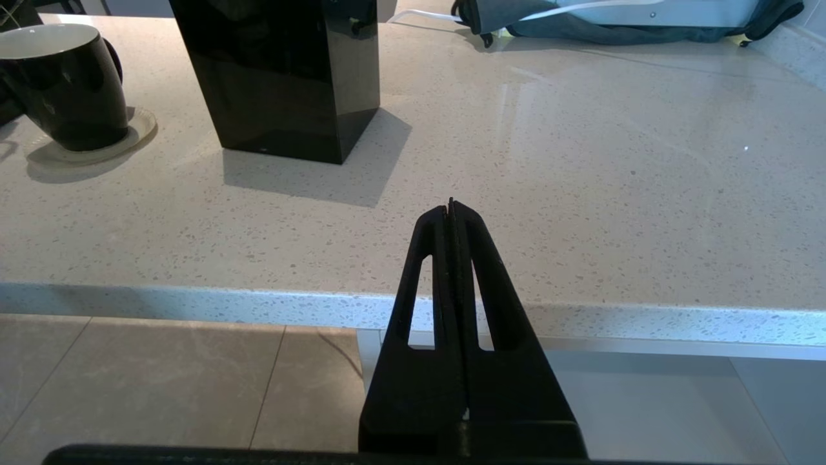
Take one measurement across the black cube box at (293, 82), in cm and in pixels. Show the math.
Physical span ≈ 17.0 cm
Endpoints: (198, 82), (378, 82)
Span in the image = 378 - 198 = 180 px
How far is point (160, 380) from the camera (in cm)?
117.5
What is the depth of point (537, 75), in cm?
54.2
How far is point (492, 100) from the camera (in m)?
0.490
